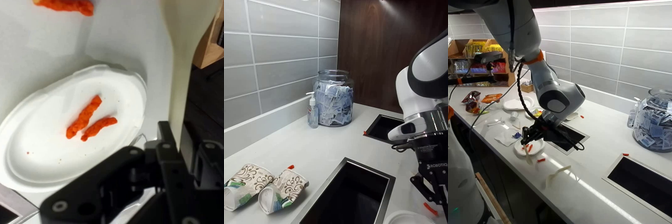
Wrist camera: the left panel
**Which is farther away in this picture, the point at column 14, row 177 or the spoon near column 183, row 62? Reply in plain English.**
Of the point at column 14, row 177 and the spoon near column 183, row 62, the camera is farther from the point at column 14, row 177.

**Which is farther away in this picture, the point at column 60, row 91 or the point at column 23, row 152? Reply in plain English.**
Of the point at column 60, row 91 and the point at column 23, row 152, the camera is farther from the point at column 23, row 152.

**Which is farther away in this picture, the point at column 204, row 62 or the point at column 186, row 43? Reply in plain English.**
Of the point at column 204, row 62 and the point at column 186, row 43, the camera is farther from the point at column 204, row 62.

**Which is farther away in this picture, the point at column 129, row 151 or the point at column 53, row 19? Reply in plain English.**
Of the point at column 129, row 151 and the point at column 53, row 19, the camera is farther from the point at column 53, row 19.

